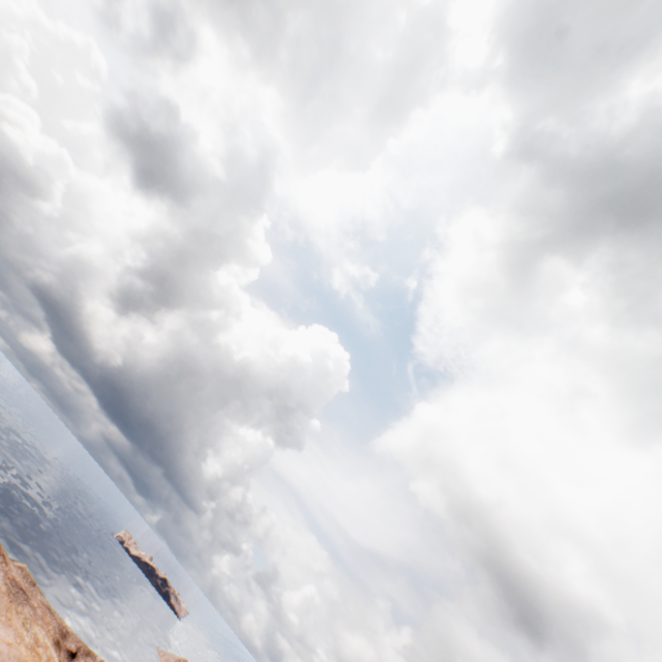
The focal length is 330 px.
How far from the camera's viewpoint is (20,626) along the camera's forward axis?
83.1 feet

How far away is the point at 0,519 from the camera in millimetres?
63656

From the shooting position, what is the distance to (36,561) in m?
64.8

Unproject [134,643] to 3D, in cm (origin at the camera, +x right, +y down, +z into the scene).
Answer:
(-4682, 7474, 7906)

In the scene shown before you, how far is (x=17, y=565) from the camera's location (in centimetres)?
3158

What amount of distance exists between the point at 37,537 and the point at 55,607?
71.1 feet

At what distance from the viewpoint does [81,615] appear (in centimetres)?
6506

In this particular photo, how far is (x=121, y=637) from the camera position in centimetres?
7475

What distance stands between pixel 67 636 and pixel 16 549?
40726 mm

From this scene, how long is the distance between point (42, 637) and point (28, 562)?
165 ft

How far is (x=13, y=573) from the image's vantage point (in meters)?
28.4

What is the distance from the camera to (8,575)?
26969 mm

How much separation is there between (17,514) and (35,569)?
16.8m

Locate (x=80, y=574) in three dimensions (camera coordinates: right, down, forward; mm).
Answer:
(-60199, 58461, 79438)

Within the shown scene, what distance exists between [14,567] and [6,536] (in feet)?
154

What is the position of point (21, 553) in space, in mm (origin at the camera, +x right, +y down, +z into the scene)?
(-57502, 41374, 61438)

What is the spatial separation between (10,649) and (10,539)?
5741 centimetres

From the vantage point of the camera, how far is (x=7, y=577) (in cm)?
2661
